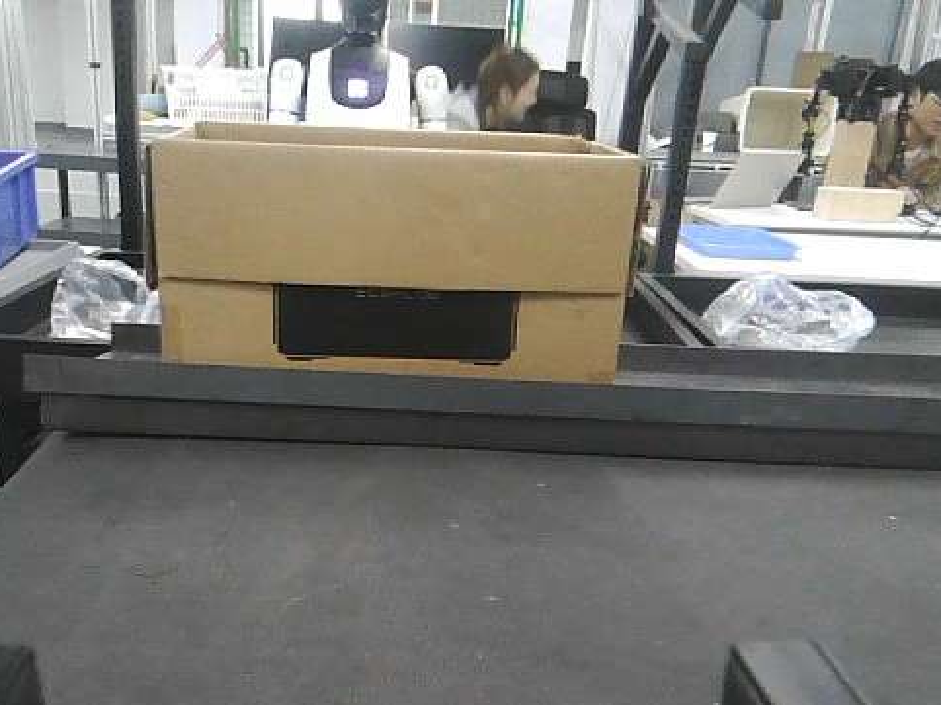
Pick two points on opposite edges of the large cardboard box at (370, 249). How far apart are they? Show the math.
Physical size ≈ 45.0 cm
Edge pixels: (155, 240), (631, 261)
Size in the image = √((631 − 155)² + (261 − 240)²) = 476 px
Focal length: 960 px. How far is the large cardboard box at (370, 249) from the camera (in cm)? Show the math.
Distance = focal length × physical size / size in the image = 960 × 45.0 / 476 = 90.8 cm
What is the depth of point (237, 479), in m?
0.879
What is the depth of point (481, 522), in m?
0.818
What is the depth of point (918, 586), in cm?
75.4
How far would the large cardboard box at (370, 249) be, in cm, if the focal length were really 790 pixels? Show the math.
Distance = focal length × physical size / size in the image = 790 × 45.0 / 476 = 74.7 cm
